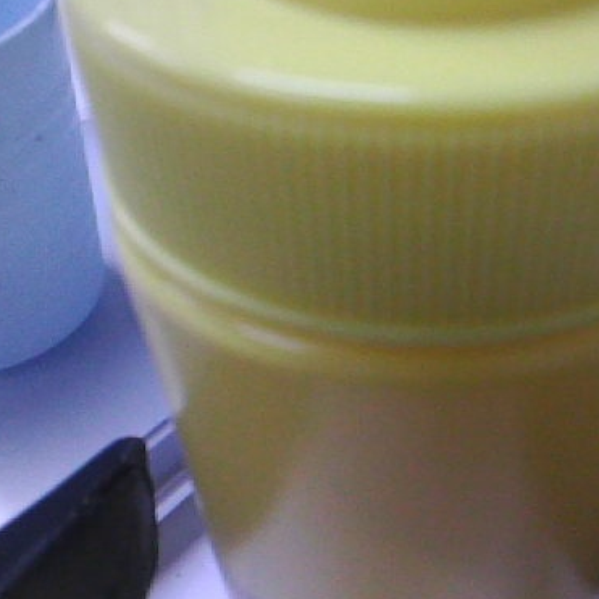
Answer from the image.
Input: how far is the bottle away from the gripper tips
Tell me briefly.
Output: Estimated at 7.3cm.
